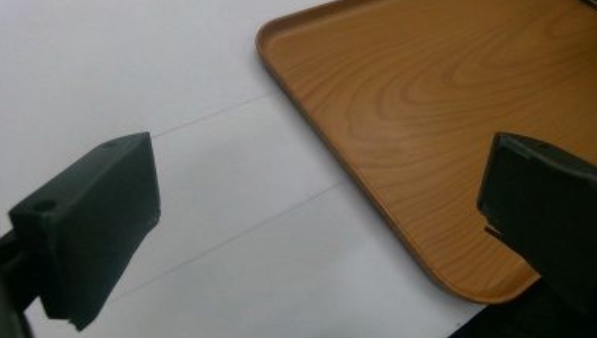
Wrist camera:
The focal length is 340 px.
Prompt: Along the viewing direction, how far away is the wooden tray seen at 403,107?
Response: About 26.0 centimeters from the camera.

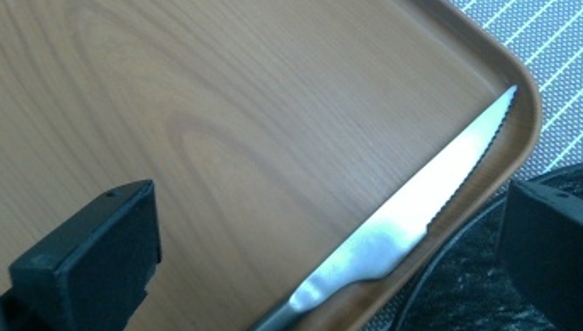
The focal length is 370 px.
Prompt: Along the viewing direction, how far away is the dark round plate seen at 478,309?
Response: About 12.9 centimeters from the camera.

